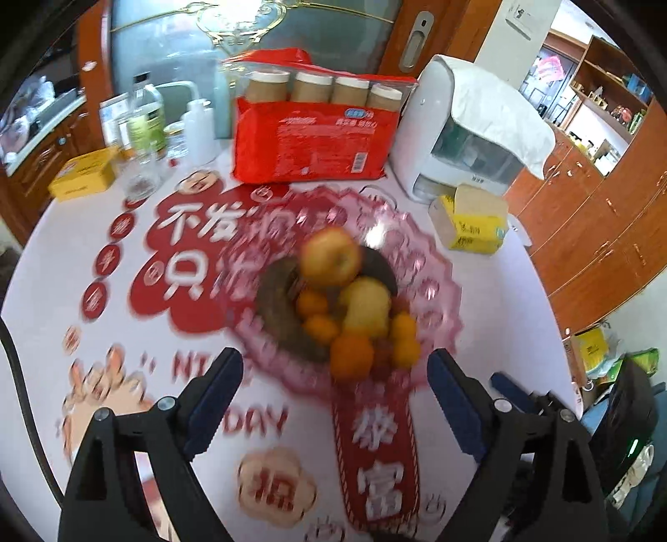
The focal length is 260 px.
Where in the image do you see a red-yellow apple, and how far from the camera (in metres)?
[331, 257], 0.244 metres

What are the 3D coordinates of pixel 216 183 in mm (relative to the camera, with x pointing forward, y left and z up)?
(393, 202, 174)

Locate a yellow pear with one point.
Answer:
[367, 307]

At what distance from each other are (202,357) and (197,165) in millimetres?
368

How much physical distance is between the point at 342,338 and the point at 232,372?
14.0 centimetres

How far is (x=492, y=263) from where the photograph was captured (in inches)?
17.45

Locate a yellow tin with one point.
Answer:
(83,173)

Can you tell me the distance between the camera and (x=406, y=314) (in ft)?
0.92

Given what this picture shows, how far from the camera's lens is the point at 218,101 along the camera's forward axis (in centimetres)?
41.7

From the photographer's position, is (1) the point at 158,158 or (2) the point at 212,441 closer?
(2) the point at 212,441

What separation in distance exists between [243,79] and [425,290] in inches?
15.24

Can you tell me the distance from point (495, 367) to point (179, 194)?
58.8cm

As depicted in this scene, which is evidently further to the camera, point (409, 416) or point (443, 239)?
point (443, 239)

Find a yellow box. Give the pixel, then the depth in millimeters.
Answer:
(471, 221), 401 millimeters

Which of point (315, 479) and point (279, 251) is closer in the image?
point (315, 479)

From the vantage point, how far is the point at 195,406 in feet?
0.23

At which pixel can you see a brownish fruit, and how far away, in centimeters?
[279, 309], 23.8 centimeters

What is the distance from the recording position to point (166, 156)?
0.40 meters

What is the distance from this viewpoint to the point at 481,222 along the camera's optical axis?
0.40 m

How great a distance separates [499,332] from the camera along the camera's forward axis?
360 millimetres

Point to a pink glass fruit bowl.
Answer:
(433,267)

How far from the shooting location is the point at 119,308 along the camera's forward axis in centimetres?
24.8

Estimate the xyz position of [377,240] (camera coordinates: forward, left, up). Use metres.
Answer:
(0.352, -0.064, 0.060)
